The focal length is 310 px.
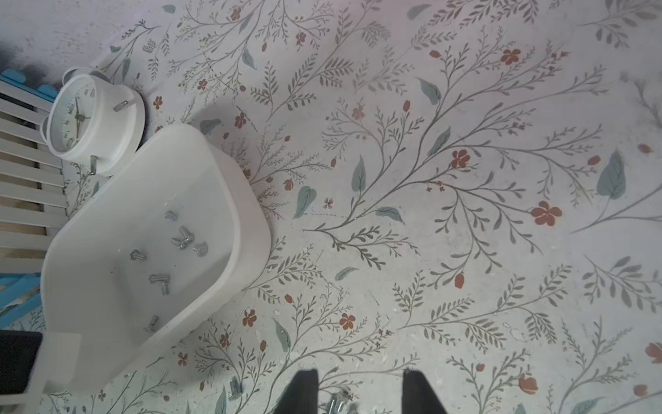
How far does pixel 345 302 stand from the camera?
0.28 meters

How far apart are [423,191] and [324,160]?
0.10m

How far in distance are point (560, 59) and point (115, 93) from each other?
480 millimetres

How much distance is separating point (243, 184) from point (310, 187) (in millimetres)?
65

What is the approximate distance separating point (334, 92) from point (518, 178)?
18.9 centimetres

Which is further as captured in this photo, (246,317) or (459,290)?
(246,317)

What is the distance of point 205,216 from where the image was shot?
0.36 meters

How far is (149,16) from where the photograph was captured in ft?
1.53

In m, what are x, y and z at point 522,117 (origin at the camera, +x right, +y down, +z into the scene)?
(0.155, -0.067, 0.239)

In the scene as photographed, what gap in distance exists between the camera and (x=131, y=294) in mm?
391

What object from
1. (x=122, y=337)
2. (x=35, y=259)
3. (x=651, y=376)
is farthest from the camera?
(x=35, y=259)

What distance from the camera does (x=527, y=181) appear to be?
230mm

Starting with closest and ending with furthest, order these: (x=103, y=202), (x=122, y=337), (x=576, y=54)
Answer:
(x=576, y=54), (x=103, y=202), (x=122, y=337)

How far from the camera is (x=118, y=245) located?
0.40 meters

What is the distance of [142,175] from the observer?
34.3 cm

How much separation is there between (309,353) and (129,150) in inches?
12.82

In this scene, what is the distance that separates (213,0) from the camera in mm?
418

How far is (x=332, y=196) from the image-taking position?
301 mm

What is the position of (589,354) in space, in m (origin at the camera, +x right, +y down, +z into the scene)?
(0.178, 0.095, 0.197)

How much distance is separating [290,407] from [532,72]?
0.28 meters

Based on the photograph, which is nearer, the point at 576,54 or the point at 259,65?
the point at 576,54

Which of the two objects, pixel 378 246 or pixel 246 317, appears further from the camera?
pixel 246 317

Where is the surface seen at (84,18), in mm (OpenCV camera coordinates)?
(-354, -253, 487)
